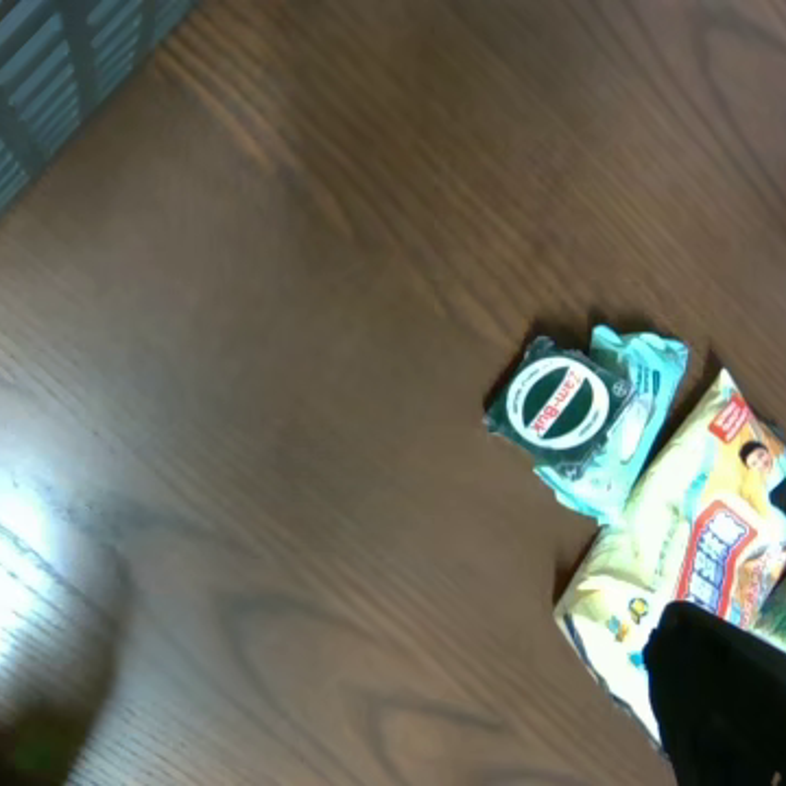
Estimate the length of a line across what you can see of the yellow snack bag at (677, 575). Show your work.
Real size ~ 18.8 cm
Opposite edges: (599, 679), (781, 439)
Size in pixels = sqrt((781 - 599)**2 + (679 - 439)**2) = 301 px
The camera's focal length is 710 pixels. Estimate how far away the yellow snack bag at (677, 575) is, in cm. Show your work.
Depth = focal length * real size / size in pixels = 710 * 18.8 / 301 = 44.3 cm
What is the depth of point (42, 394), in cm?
39.5
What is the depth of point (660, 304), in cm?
45.3
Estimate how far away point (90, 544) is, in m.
0.407
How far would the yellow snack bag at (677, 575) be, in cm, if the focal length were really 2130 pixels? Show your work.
Depth = focal length * real size / size in pixels = 2130 * 18.8 / 301 = 133.0 cm
